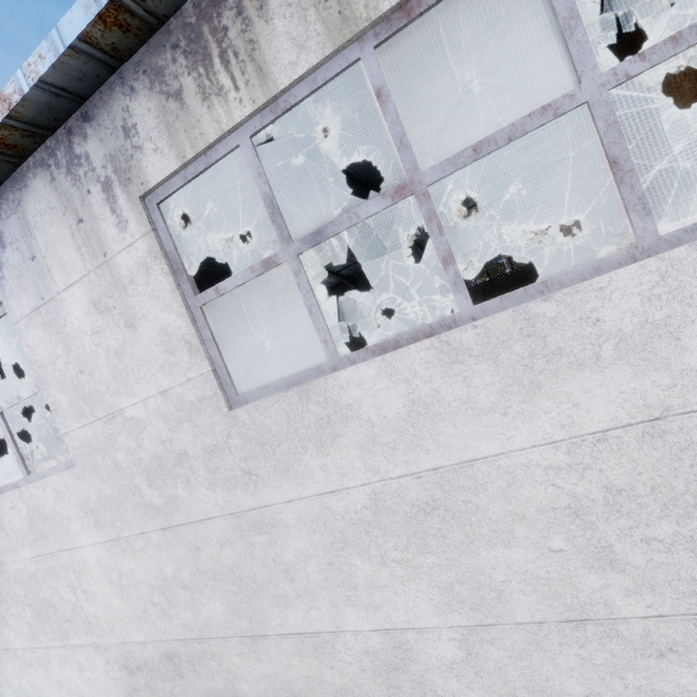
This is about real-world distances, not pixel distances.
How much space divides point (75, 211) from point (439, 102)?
6.22m

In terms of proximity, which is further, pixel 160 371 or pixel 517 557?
pixel 160 371

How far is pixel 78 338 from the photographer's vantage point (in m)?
3.70

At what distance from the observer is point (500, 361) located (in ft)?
7.88

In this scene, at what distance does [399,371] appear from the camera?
264 cm

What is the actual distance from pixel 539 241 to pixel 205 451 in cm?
1744

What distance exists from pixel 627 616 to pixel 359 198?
34.2 ft

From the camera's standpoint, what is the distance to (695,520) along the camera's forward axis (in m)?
2.19

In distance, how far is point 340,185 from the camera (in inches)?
340

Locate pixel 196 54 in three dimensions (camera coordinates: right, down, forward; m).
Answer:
(-1.19, -2.30, 2.73)

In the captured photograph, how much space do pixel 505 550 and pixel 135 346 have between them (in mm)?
3733

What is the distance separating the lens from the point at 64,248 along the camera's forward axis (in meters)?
3.54

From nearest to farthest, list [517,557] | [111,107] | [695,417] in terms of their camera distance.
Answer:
[695,417], [517,557], [111,107]

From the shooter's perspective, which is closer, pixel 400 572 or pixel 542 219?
pixel 400 572

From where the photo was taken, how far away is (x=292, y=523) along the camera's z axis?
3213mm

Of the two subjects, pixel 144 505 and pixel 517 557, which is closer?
pixel 517 557

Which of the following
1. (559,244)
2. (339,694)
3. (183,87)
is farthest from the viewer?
(559,244)

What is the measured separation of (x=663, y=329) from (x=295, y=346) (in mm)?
19792

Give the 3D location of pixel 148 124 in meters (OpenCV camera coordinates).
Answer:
(-1.71, -1.91, 2.98)

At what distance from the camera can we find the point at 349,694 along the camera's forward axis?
3.35 m

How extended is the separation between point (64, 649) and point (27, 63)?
22.8 ft

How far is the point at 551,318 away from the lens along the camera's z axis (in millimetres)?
2256

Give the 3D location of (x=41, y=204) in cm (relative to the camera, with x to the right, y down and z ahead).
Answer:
(-311, -147, 354)
